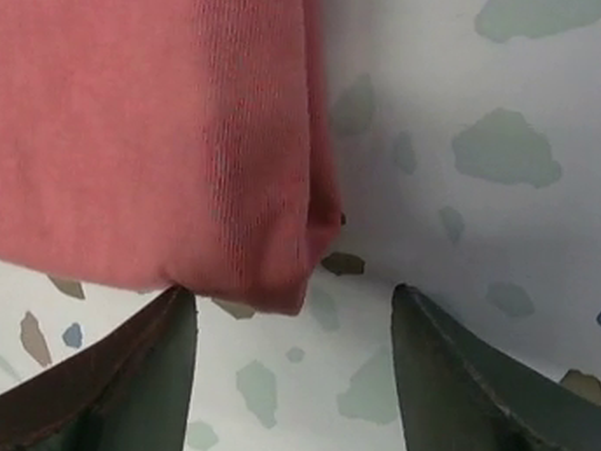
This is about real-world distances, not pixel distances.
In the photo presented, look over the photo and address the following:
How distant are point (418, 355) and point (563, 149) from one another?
1.78 inches

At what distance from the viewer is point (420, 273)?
14.7 cm

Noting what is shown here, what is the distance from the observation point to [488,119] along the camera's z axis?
0.126m

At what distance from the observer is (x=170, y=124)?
0.400 feet

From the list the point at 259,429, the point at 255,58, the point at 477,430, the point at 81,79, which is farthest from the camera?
the point at 259,429

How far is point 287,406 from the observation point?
0.182 meters

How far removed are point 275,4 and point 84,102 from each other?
0.047m

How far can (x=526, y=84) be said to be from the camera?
0.121 meters

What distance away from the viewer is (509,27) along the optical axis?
0.118 metres

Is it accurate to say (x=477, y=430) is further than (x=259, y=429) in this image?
No

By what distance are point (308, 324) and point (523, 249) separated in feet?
0.184

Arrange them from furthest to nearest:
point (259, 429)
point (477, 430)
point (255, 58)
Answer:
point (259, 429), point (255, 58), point (477, 430)

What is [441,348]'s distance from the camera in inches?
4.12

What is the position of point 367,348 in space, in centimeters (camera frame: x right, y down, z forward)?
(1.6, 2.9, 16.2)

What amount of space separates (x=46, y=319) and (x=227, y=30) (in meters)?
0.136

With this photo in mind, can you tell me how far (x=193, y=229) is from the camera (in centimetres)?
12.6

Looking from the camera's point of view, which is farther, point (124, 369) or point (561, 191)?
point (561, 191)

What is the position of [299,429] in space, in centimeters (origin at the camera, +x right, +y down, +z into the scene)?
(0.0, 5.4, 18.4)

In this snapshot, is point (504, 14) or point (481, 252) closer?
point (504, 14)

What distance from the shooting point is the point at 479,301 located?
14.4 cm

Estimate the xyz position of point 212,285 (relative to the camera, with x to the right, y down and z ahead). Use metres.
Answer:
(-0.017, 0.011, 0.131)

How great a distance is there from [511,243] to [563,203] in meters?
0.013

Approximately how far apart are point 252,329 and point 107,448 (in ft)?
0.313
